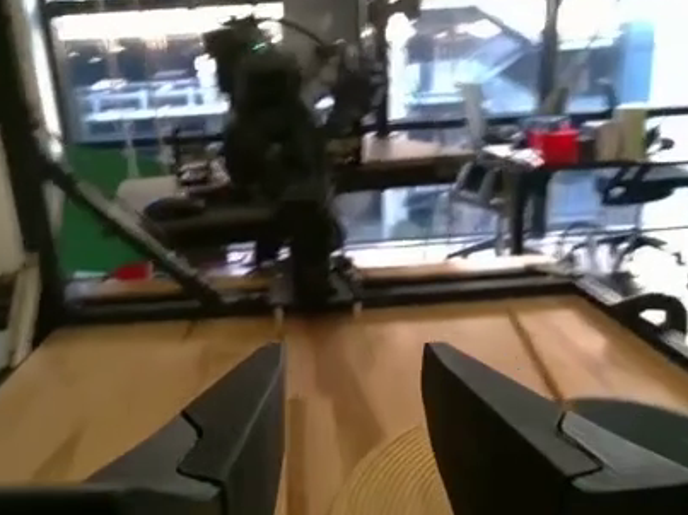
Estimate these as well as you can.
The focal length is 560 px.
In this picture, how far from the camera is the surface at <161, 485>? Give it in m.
0.055 m
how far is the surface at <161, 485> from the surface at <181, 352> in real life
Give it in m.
0.615 m
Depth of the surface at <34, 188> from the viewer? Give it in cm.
66.9 cm
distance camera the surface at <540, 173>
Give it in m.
2.351 m
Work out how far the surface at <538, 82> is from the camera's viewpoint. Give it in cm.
358.8 cm
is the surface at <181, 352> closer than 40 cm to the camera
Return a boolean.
false
